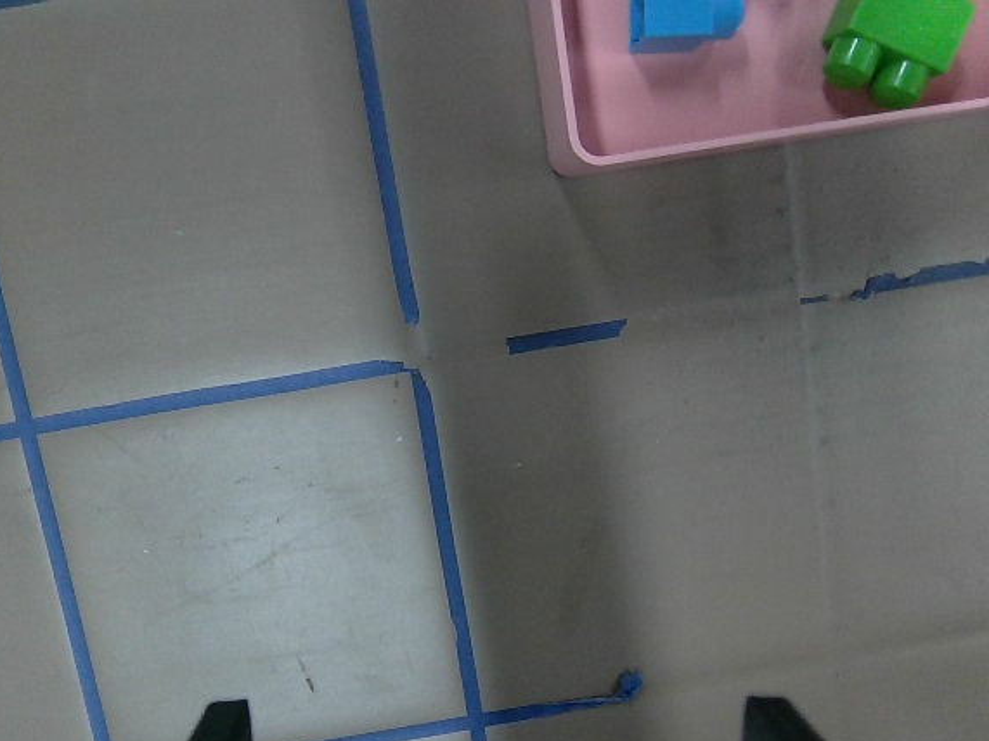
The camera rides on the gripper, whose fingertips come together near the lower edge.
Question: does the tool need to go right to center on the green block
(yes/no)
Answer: Yes

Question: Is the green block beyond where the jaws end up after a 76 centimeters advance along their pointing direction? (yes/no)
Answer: No

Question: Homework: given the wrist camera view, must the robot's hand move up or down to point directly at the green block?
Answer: Up

